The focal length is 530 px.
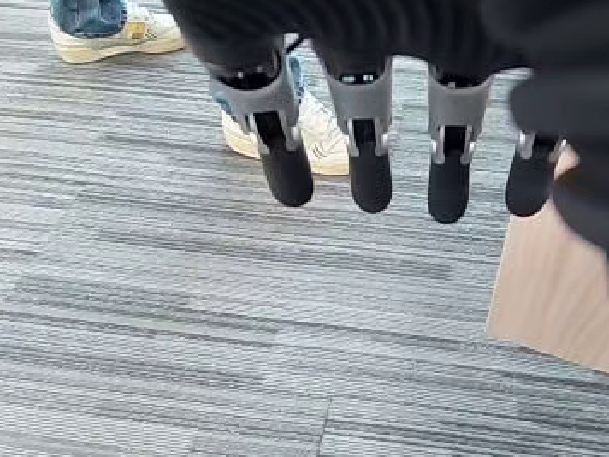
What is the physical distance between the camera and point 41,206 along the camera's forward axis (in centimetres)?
86.9

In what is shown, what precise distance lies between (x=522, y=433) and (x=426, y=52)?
1.710 feet

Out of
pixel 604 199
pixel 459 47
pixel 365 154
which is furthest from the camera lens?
pixel 365 154

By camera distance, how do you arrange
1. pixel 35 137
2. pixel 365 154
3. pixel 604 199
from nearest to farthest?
pixel 604 199, pixel 365 154, pixel 35 137

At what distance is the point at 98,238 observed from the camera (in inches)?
31.77

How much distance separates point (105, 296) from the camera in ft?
2.389

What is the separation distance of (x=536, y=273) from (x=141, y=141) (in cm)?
70.8

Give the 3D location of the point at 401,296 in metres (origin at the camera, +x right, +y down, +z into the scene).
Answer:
(0.121, 0.085, 0.661)

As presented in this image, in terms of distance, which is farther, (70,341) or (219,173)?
(219,173)

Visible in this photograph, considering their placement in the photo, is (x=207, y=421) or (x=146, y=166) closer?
(x=207, y=421)

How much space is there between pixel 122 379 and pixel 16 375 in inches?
4.88

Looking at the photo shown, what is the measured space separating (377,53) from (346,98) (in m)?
0.071

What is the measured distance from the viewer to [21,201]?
883 mm

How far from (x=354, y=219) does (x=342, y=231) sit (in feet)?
0.093

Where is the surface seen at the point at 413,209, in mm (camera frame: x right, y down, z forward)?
(156, -27, 770)

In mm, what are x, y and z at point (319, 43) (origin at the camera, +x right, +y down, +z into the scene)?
(3, -29, 93)

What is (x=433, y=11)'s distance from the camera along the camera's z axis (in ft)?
0.265

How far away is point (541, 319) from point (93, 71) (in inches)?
36.93

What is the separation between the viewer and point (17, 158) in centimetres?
95.6

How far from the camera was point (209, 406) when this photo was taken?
593mm

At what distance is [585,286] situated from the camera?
0.426 meters

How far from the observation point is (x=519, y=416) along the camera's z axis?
0.520 m

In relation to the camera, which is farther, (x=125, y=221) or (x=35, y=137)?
(x=35, y=137)
